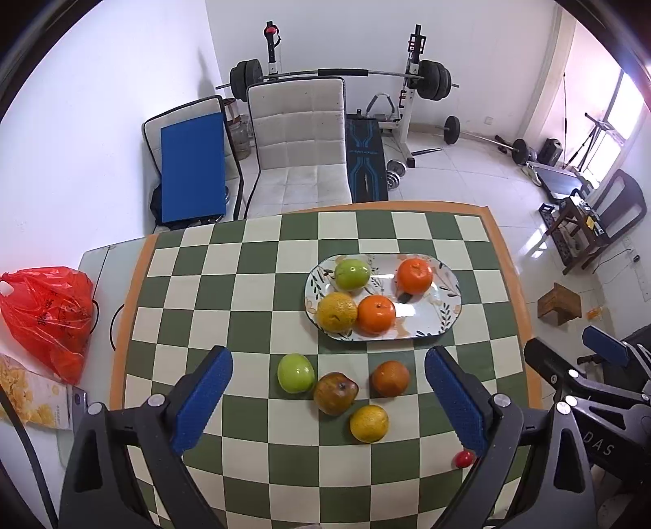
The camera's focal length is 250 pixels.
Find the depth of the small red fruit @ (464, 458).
Depth: 0.271 meters.
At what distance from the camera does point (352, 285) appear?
Looks like 0.395 meters.
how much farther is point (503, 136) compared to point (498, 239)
Point (503, 136) is farther by 1.385 meters.
